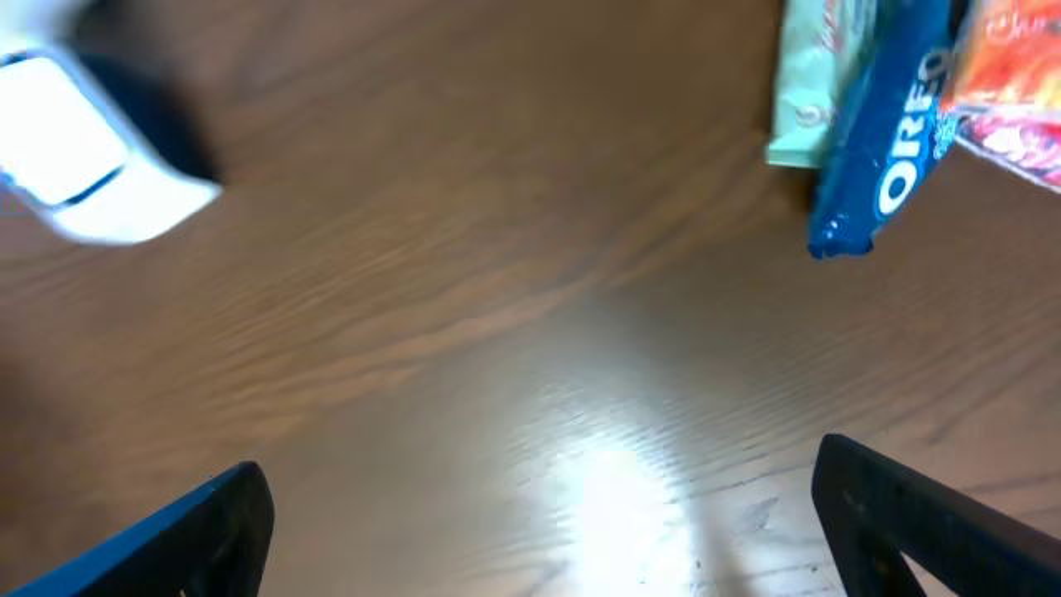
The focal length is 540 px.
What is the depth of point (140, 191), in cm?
35.1
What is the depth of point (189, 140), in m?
0.410
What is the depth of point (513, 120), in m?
0.363
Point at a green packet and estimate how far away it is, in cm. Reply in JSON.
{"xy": [826, 30], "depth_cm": 29.1}
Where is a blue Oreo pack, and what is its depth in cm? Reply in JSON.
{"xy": [889, 141], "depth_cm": 28.1}
